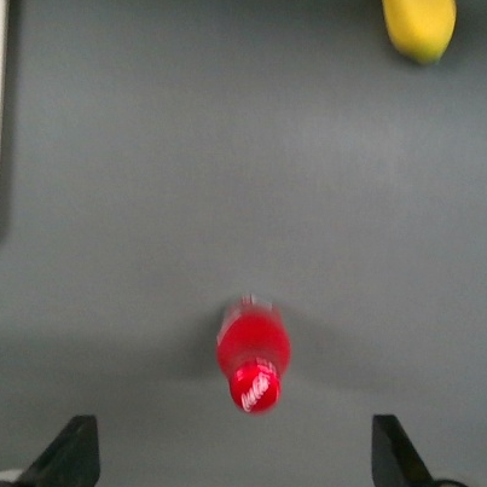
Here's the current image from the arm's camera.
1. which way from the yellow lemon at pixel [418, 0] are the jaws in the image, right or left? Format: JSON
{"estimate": "left"}
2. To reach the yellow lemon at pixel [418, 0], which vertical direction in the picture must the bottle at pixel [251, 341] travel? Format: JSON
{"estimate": "up"}
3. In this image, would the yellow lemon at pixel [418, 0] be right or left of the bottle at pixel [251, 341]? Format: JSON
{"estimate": "right"}
